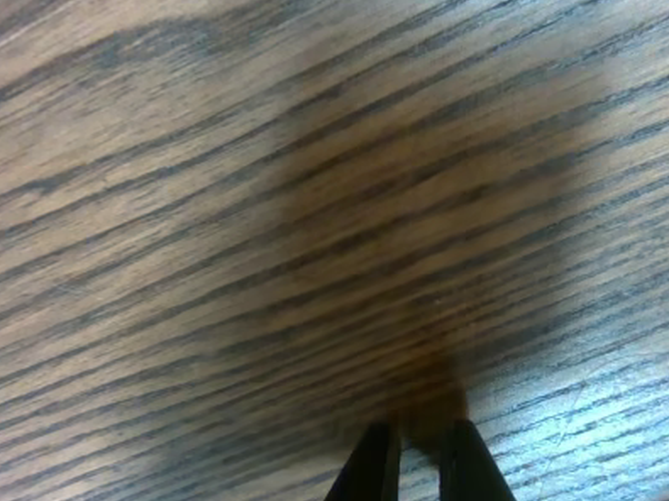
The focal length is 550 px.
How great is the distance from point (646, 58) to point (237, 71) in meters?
0.058

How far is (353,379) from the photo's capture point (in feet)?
0.310

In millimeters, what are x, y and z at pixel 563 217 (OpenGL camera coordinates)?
(35, 5, -80)

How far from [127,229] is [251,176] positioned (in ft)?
0.075

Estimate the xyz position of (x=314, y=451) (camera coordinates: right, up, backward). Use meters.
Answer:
(-0.003, -0.036, -0.100)

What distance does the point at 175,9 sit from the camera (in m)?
0.082

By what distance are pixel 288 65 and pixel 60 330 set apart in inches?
2.40

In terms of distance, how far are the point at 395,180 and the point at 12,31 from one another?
6.0cm

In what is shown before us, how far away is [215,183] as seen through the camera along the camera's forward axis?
0.089 meters

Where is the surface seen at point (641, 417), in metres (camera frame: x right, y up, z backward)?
(0.052, -0.028, -0.087)

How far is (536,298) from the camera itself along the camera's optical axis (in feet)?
0.276

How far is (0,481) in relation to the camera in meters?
0.115

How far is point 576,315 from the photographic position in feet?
0.275

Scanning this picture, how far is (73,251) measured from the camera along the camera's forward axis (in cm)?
9.7

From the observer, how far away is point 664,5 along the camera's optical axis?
0.069 meters

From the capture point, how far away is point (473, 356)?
8.9cm

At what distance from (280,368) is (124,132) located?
45 mm

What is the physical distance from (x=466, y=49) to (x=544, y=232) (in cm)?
2.9
